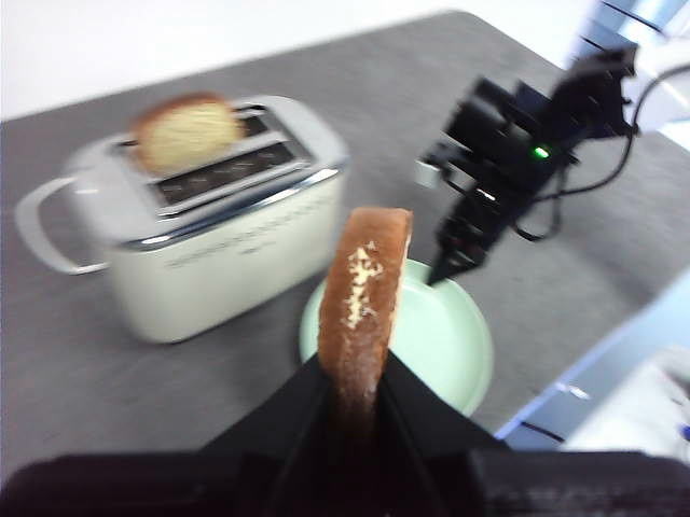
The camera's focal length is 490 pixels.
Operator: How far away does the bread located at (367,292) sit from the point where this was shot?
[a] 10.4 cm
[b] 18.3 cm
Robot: a
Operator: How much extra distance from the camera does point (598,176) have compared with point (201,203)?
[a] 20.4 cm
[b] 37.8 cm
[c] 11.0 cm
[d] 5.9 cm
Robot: b
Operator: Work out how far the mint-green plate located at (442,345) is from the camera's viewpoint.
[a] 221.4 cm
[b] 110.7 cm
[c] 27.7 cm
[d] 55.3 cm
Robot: d
